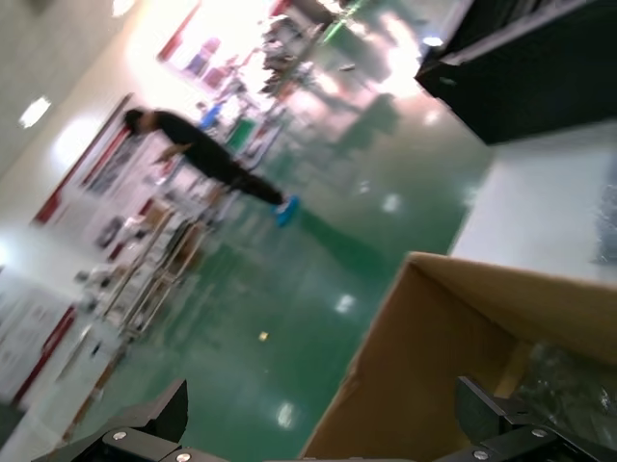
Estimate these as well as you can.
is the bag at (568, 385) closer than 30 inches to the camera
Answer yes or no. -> yes
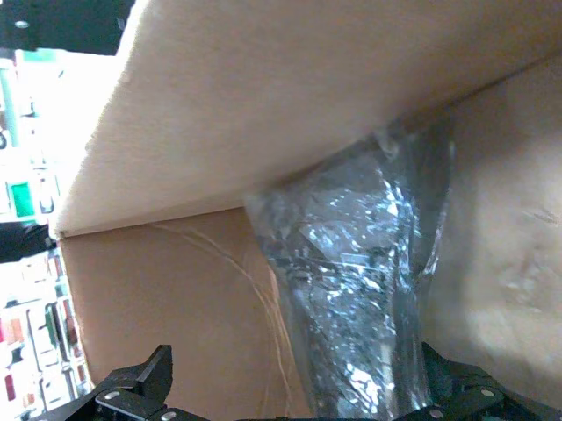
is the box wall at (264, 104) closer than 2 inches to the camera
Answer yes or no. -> no
